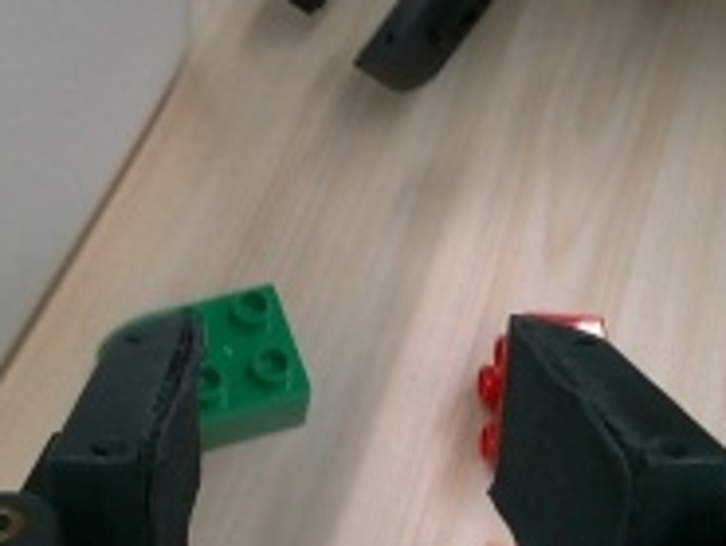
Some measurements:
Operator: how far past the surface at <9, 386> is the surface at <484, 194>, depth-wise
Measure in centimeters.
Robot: 5.4 centimetres
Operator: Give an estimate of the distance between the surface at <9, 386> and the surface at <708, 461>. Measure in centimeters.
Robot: 18.0 centimetres
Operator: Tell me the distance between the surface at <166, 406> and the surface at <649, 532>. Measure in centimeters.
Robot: 4.5 centimetres
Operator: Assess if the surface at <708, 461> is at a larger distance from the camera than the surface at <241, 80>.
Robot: no
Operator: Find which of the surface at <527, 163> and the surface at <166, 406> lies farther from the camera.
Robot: the surface at <527, 163>
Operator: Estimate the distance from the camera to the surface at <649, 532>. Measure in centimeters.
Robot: 7.3 centimetres
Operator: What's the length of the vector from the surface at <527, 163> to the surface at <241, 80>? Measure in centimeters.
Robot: 9.4 centimetres
